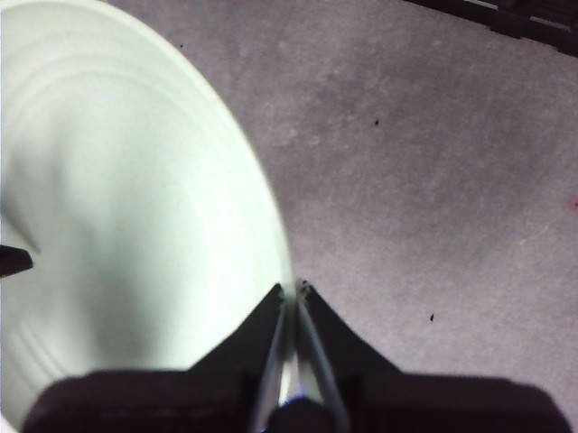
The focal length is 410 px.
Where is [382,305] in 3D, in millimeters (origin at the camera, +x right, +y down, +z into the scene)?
(72, 75, 340)

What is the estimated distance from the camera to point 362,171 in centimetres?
34.7

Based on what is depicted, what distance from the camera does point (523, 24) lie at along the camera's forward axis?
0.968 feet

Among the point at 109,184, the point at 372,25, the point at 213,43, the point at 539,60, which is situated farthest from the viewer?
the point at 213,43

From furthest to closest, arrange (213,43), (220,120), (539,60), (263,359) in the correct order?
1. (213,43)
2. (539,60)
3. (220,120)
4. (263,359)

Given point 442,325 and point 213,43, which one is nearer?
point 442,325

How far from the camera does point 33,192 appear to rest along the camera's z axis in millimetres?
177

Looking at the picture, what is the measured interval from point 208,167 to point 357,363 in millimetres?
88

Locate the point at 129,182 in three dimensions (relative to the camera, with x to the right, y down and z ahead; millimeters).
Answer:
(-66, -13, 161)

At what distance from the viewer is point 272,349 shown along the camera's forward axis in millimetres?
90

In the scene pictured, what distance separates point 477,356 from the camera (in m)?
0.32

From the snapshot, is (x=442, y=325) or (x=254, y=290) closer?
(x=254, y=290)

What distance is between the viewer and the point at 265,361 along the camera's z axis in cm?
8.4

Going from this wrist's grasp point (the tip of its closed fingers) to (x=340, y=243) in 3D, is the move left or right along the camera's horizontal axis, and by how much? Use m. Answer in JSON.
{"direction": "right", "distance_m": 0.039}

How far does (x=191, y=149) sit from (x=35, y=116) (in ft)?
0.24

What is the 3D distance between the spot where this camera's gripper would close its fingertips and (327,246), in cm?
22.5

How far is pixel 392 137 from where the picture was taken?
339mm

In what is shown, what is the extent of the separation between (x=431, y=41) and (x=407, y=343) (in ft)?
0.81

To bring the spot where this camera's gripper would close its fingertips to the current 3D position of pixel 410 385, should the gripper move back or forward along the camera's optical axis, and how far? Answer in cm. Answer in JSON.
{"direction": "back", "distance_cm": 7.7}

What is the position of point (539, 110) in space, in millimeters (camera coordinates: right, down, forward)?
(181, -78, 304)

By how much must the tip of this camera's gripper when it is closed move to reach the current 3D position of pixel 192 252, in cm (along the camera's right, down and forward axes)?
(-4.0, -1.2, 2.4)

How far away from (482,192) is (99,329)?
27.6 centimetres

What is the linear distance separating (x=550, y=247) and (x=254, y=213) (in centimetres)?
25.9

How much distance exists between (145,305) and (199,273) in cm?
3.1

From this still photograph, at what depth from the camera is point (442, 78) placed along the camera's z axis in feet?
1.07

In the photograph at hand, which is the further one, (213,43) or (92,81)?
(213,43)

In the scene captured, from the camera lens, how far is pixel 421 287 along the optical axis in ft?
1.08
